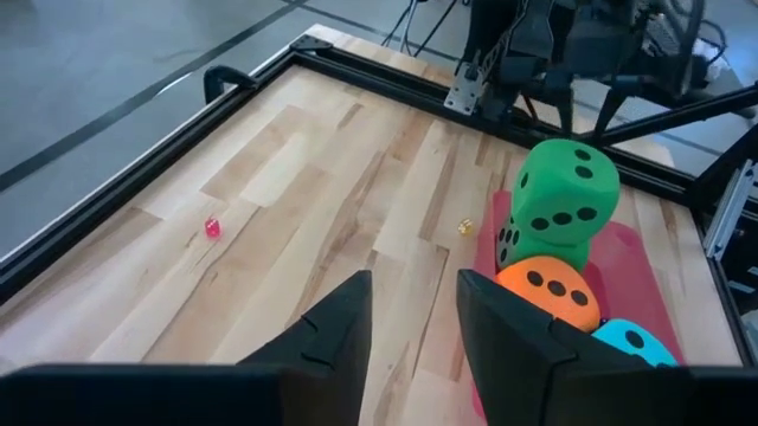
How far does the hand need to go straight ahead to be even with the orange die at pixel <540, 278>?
Approximately 0.226 m.
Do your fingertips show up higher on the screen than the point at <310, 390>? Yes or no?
Yes.
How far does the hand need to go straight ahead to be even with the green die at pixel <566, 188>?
Approximately 0.229 m.
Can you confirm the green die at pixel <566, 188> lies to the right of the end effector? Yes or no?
yes
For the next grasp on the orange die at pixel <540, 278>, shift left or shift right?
Going by the photo, right.
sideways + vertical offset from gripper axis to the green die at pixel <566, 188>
The in-plane displacement from the gripper axis to the green die at pixel <566, 188> amounts to 0.152 m to the right and 0.036 m down.
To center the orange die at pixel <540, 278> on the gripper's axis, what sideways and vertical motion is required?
It's 0.140 m to the right and 0.124 m down.
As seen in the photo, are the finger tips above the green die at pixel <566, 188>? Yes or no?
No.
